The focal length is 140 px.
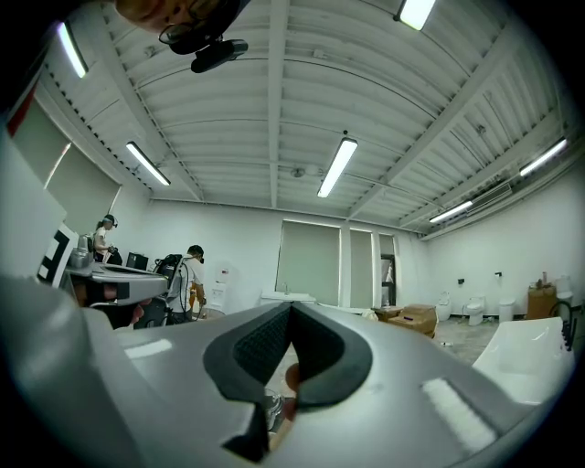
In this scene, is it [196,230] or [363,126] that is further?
[196,230]

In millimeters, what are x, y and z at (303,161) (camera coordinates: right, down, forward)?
(179, -1144, 2038)

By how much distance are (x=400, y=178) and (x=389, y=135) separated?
1.011 m

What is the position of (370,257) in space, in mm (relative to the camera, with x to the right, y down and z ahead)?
(2160, 654, 3515)

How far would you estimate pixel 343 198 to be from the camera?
293.6 cm

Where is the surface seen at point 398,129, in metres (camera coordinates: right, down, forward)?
(1.318, -1.306, 1.232)

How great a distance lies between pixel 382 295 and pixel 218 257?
14.785 ft

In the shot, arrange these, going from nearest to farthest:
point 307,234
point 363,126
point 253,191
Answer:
1. point 363,126
2. point 253,191
3. point 307,234

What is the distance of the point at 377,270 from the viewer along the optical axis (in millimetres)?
3358

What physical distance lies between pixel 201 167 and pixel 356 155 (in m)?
2.723

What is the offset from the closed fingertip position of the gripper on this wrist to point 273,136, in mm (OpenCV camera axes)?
(-219, -1222, 1355)

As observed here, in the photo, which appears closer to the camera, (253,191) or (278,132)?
(278,132)

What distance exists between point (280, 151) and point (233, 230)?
208.9 cm

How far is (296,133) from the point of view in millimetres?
1578

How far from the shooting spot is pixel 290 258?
318.7 centimetres

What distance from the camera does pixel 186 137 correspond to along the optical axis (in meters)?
1.541

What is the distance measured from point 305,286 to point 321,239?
3.929 ft

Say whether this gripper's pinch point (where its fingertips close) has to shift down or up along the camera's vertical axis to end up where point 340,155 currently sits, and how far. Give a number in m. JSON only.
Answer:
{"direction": "up", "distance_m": 0.981}

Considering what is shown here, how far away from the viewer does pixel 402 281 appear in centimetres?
329.6

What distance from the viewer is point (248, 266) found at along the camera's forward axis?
2963 mm

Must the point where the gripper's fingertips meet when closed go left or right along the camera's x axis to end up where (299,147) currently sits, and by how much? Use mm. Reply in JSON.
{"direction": "right", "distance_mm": 103}

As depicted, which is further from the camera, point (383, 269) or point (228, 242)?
point (383, 269)

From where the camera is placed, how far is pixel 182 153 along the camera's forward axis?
182.1cm

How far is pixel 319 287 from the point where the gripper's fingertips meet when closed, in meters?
3.291

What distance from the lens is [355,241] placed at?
3.556 m

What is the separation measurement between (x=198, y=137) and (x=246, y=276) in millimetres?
2738

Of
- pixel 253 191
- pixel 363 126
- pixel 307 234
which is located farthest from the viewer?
pixel 307 234
